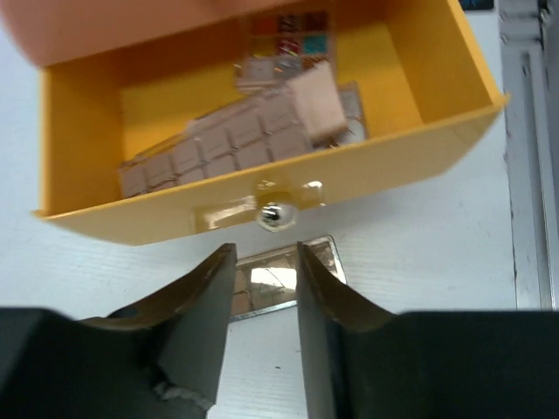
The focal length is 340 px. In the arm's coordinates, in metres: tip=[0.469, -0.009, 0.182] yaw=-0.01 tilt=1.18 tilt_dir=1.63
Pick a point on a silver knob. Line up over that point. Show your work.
Silver knob: at (276, 217)
Spot straight below the gripper: (299, 286)
Gap right in the picture ≈ 0.000 m
Gap up in the picture ≈ 0.025 m
Picture right, in the arm's axes = (cos(yaw), sin(yaw)) = (cos(-0.01), sin(-0.01)) = (1.000, -0.010)
Picture up, in the arm's axes = (-sin(yaw), cos(yaw)) = (0.010, 1.000)
Move = gap right × picture right + gap up × picture up = 0.000 × (1.000, -0.010) + 0.025 × (0.010, 1.000) = (0.000, 0.025) m
New position = tip + move = (0.469, -0.009) + (0.000, 0.025) = (0.469, 0.016) m
Length of the move = √(0.000² + 0.025²) = 0.025 m
Lined up already (within 0.02 m)? 0.025 ≥ 0.02, so no
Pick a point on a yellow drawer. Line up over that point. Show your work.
Yellow drawer: at (113, 104)
Spot straight below the gripper: (299, 286)
Gap right in the picture ≈ -0.127 m
Gap up in the picture ≈ 0.124 m
Picture right, in the arm's axes = (cos(yaw), sin(yaw)) = (cos(-0.01), sin(-0.01)) = (1.000, -0.010)
Picture up, in the arm's axes = (-sin(yaw), cos(yaw)) = (0.010, 1.000)
Move = gap right × picture right + gap up × picture up = -0.127 × (1.000, -0.010) + 0.124 × (0.010, 1.000) = (-0.126, 0.125) m
New position = tip + move = (0.469, -0.009) + (-0.126, 0.125) = (0.343, 0.116) m
Length of the move = √((-0.126)² + 0.125²) = 0.177 m
Lined up already (within 0.02 m)? 0.177 ≥ 0.02, so no
